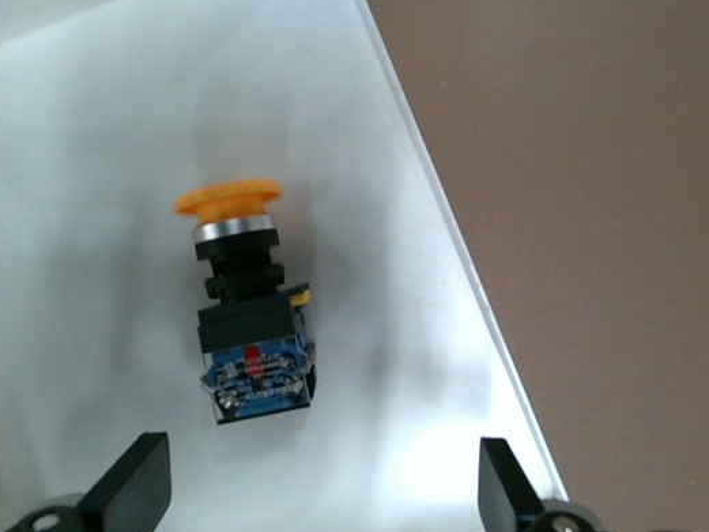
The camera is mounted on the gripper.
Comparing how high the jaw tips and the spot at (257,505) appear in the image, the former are higher.
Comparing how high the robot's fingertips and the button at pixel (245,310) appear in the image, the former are lower.
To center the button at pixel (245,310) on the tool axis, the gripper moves 1.1 inches left and 1.6 inches up.
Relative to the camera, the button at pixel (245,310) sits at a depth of 7.0 inches.
